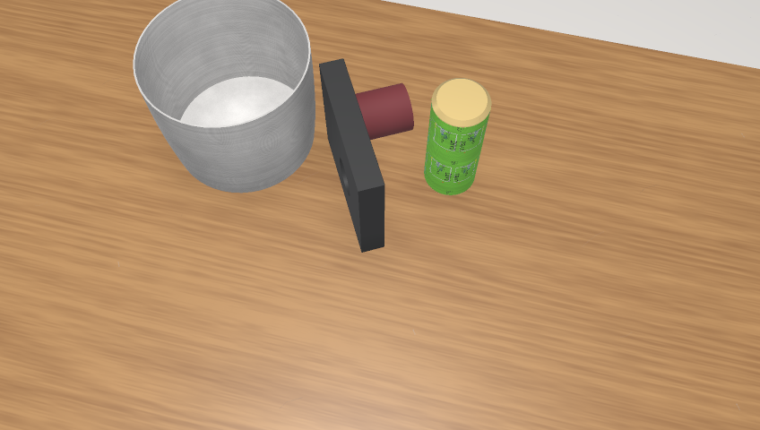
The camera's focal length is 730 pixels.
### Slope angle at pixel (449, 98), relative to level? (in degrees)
0

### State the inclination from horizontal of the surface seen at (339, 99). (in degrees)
0

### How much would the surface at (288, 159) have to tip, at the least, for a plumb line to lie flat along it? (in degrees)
5

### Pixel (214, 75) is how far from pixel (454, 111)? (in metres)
0.304

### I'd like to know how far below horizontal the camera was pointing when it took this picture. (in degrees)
63

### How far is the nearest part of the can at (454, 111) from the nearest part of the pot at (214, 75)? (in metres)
0.116

